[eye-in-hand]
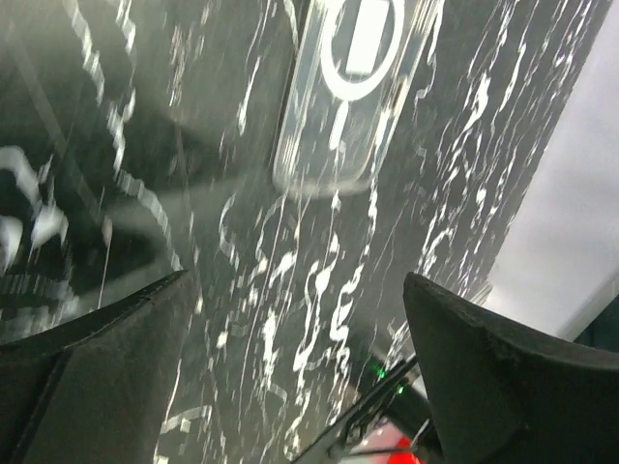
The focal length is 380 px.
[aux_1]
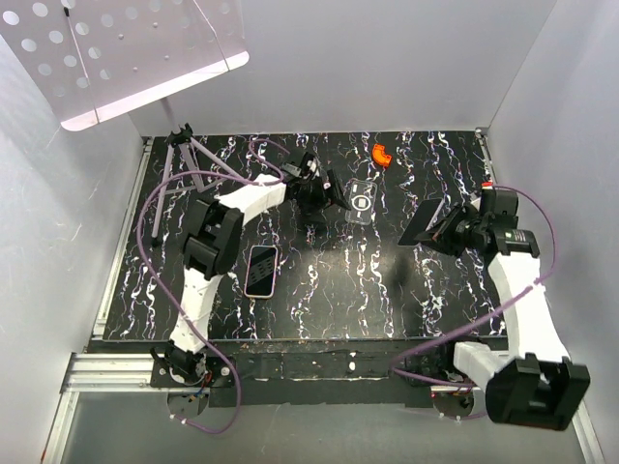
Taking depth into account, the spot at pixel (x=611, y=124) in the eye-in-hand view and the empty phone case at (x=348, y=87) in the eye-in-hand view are 45.0 cm apart.
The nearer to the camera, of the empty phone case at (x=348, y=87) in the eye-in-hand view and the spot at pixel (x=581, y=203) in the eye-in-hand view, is the empty phone case at (x=348, y=87) in the eye-in-hand view.
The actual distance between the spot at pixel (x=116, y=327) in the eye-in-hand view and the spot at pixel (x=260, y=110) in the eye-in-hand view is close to 10.1 cm.
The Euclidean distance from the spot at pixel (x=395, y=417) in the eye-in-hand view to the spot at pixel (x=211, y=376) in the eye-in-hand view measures 39.4 cm.
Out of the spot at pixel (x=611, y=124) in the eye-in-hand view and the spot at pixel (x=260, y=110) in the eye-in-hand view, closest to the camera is the spot at pixel (x=260, y=110) in the eye-in-hand view.
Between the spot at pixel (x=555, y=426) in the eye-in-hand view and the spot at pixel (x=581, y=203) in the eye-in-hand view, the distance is 56.7 cm.
